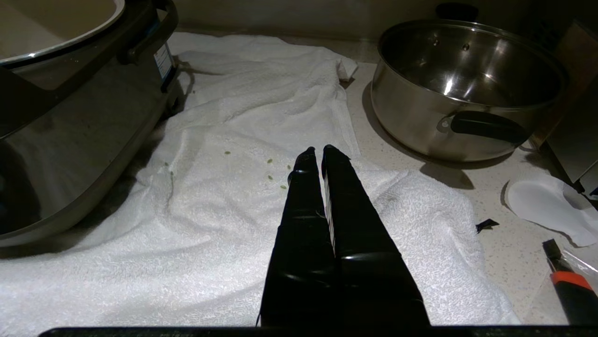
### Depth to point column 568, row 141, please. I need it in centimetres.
39.5 centimeters.

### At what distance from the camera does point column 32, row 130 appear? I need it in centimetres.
23.6 centimeters.

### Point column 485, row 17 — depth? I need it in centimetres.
55.2 centimeters.

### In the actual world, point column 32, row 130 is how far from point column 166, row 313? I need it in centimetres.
18.9 centimeters.

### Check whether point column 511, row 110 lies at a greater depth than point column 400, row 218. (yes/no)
Yes.

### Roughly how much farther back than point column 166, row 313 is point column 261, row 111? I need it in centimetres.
20.2 centimeters.

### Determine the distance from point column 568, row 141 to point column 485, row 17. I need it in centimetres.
29.1 centimeters.

